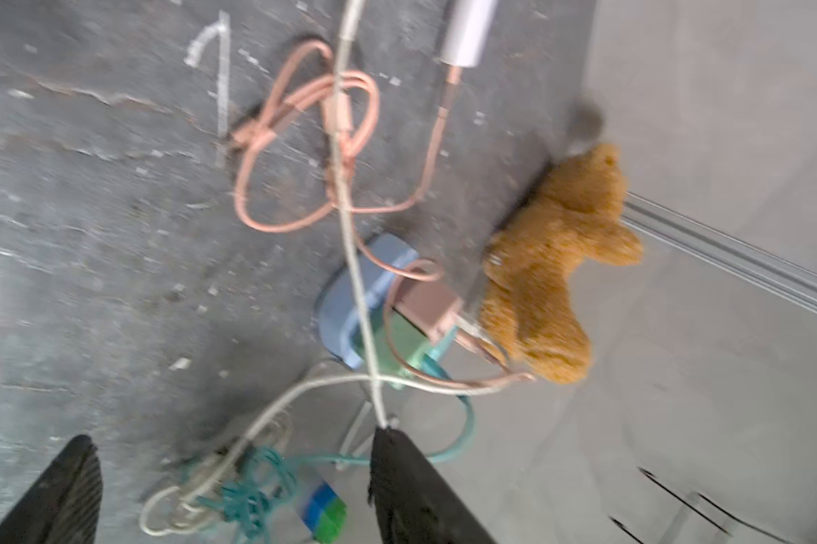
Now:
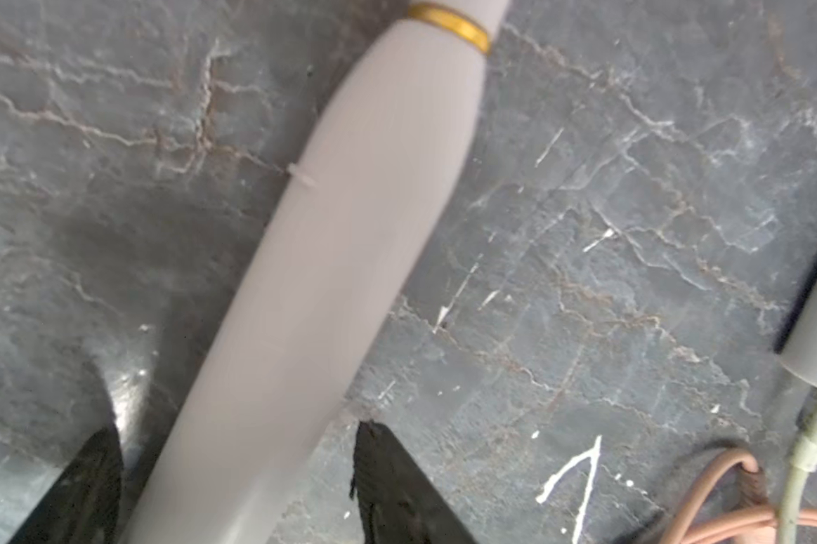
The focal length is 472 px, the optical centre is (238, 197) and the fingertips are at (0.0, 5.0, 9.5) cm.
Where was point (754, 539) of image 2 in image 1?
[329, 103]
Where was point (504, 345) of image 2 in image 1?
out of view
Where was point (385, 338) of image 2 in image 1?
out of view
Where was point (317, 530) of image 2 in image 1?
[7, 60]
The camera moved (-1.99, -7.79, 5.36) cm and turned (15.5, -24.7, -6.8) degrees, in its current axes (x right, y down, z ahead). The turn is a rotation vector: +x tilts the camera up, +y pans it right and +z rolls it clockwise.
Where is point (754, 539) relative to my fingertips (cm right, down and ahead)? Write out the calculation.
Match in image 1: (329, 103)
Lens distortion: small, but non-square pixels can throw off triangulation
Depth ≈ 15.8 cm
Right of the camera ≈ 17.3 cm
Down from the camera ≈ 10.8 cm
From the fingertips = (right, down, depth) − fingertips = (17.3, 10.8, 15.8) − (0.0, 5.0, 9.5) = (17.3, 5.8, 6.3) cm
Would closing now pinch that exact spot? no
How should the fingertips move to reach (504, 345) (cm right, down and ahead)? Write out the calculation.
Match in image 1: out of view, so can't triangulate
Depth ≈ 11.5 cm
Right of the camera ≈ 6.5 cm
Down from the camera ≈ 3.4 cm
From the fingertips = (right, down, depth) − fingertips = (6.5, 3.4, 11.5) − (0.0, 5.0, 9.5) = (6.5, -1.6, 2.0) cm
Would closing now pinch that exact spot? no
